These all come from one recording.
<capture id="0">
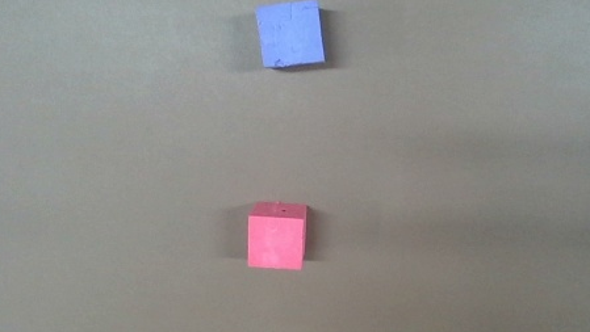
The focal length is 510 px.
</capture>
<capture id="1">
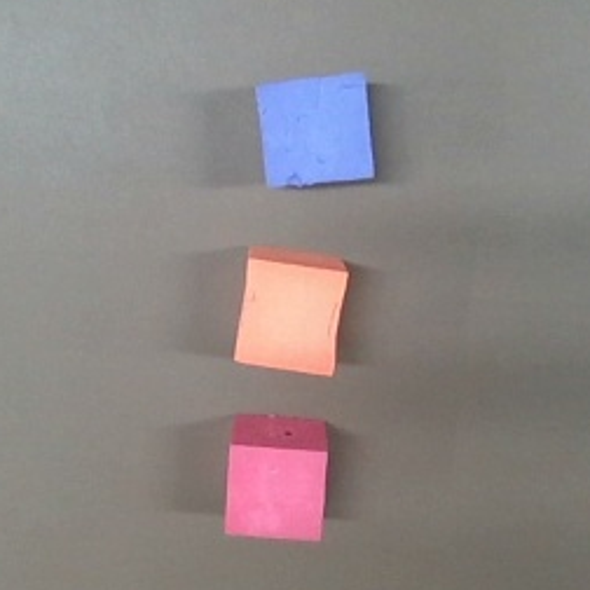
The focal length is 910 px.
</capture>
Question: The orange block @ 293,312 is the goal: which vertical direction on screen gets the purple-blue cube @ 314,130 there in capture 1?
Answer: Down.

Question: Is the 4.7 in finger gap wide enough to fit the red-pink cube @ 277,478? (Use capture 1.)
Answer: Yes.

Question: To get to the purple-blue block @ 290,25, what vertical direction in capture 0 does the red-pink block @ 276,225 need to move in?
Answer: Up.

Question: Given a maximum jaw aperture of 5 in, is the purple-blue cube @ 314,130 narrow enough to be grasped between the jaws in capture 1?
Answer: Yes.

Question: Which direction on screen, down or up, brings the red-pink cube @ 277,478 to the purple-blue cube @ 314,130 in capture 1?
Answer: Up.

